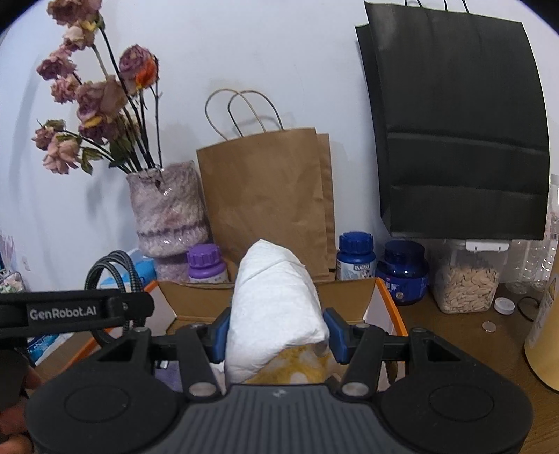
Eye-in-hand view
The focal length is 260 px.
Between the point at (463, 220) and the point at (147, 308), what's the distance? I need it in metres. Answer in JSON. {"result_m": 0.338}
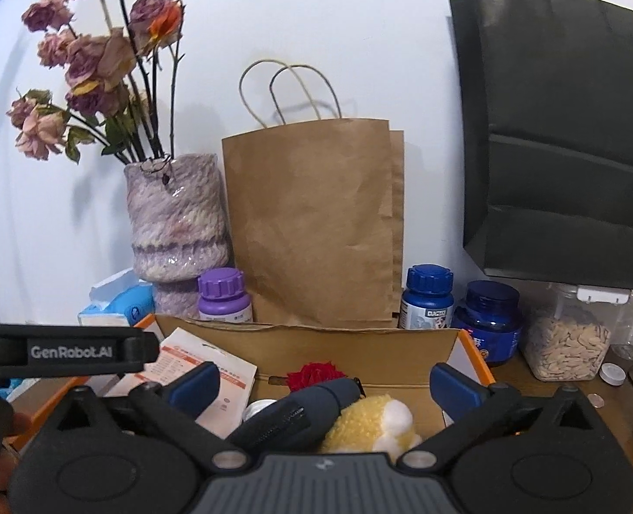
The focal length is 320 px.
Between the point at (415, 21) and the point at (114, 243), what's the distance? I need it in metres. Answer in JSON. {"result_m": 0.611}
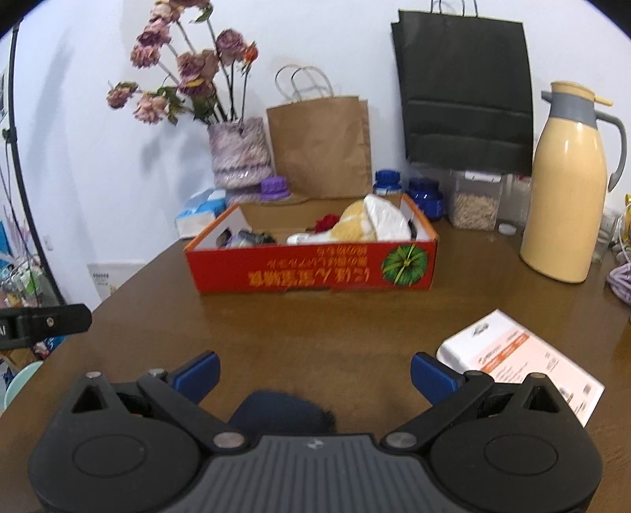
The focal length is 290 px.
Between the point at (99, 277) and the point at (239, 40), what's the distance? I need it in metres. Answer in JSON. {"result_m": 1.111}
